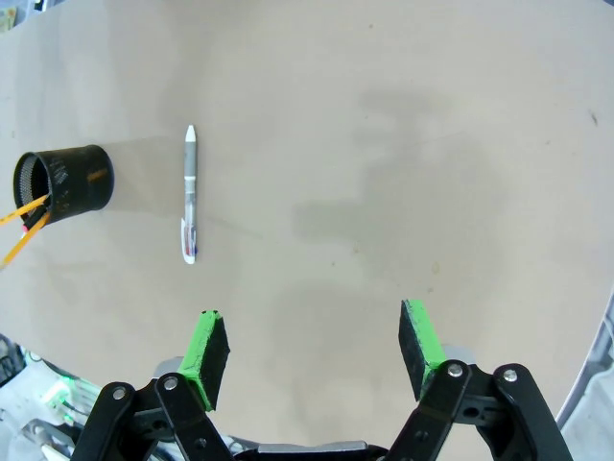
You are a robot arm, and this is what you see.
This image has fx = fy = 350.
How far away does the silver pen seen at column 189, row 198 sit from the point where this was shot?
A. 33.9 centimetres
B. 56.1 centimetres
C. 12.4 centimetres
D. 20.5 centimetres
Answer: A
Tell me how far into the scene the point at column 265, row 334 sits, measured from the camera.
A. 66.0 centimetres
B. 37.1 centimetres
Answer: B
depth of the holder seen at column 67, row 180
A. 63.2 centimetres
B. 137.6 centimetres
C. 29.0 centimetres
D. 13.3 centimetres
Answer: C
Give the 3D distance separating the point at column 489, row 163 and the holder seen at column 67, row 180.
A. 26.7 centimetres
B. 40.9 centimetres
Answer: B
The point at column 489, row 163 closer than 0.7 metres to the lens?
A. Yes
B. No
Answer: A
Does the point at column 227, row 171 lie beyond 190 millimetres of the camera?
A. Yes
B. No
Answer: A
